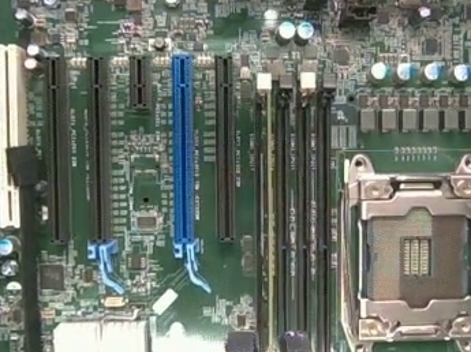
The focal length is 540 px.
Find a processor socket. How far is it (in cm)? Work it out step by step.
Position in the image: (414, 228)
Endpoints: (413, 175), (416, 340)
Size in the image = sqrt((416 - 413)^2 + (340 - 175)^2) = 165 px
Real size: about 8.3 cm
Depth = focal length * real size / size in the image = 540 * 8.3 / 165 = 27.2 cm
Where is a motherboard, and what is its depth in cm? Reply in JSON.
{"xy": [269, 142], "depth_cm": 25.9}
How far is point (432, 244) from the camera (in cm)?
26.9
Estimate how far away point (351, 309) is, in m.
0.268
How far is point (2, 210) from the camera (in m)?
0.250
